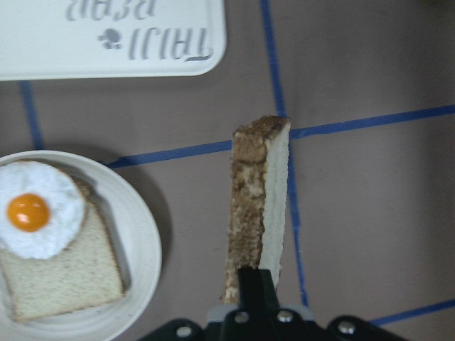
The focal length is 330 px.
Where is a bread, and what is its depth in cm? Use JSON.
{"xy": [79, 278], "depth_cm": 32.0}
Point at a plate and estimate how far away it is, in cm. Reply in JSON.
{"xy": [136, 243], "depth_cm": 33.2}
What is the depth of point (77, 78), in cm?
31.4
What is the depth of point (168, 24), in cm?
31.9
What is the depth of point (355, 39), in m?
0.350
